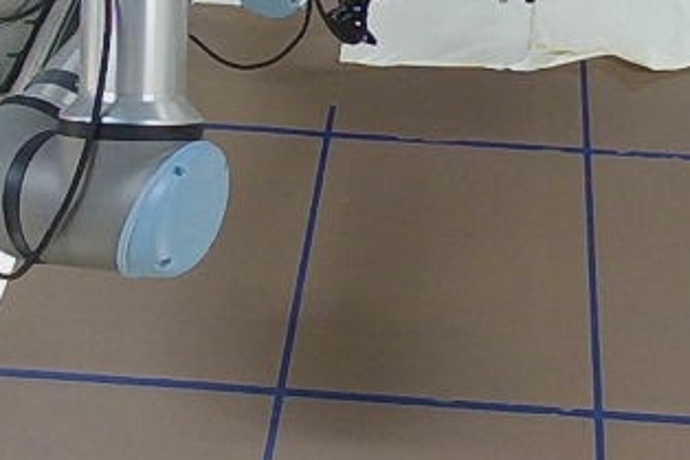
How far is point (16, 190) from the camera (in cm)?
65.5
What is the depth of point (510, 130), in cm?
125.9
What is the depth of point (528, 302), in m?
1.092
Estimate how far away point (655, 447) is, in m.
0.982
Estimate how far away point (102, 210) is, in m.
0.638
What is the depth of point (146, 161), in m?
0.643
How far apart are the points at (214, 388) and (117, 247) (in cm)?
43.7
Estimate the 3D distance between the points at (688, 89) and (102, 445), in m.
0.989
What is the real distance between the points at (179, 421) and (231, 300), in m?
0.168
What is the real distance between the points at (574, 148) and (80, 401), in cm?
76.4
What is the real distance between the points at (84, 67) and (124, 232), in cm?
13.9
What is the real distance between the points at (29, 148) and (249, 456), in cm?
48.8
